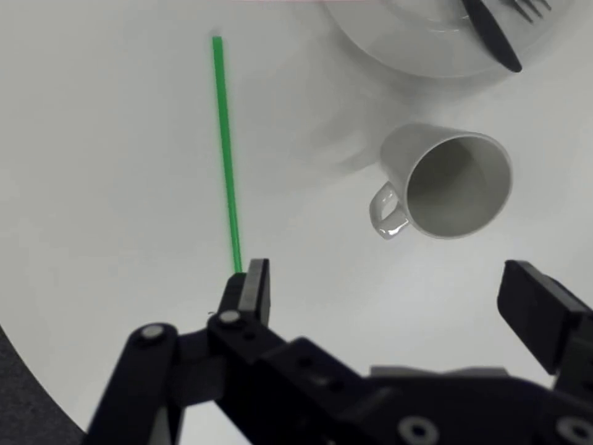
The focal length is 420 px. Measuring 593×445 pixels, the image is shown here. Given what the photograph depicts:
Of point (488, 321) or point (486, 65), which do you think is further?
point (488, 321)

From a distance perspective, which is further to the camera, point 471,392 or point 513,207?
point 513,207

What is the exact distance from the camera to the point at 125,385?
88mm

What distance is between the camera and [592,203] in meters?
0.460

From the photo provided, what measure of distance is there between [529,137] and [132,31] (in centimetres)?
38.4

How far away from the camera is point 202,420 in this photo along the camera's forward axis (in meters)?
0.542

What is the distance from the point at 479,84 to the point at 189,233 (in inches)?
12.49

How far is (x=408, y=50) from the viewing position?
0.364 meters

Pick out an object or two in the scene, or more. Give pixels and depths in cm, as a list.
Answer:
- cup [445,182]: 38.9 cm

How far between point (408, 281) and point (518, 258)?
0.422 feet

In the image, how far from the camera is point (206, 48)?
0.363 m

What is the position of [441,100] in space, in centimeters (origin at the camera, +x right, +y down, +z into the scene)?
(13.8, -11.6, 40.0)

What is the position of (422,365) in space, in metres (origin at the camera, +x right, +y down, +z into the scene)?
(0.160, 0.182, 0.538)

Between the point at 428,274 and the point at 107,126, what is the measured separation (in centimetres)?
36.7

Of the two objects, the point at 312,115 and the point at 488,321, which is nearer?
the point at 312,115

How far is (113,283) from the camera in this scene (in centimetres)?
45.0

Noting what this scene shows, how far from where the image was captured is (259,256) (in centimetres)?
45.2

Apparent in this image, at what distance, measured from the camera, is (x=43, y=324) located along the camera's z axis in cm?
46.4
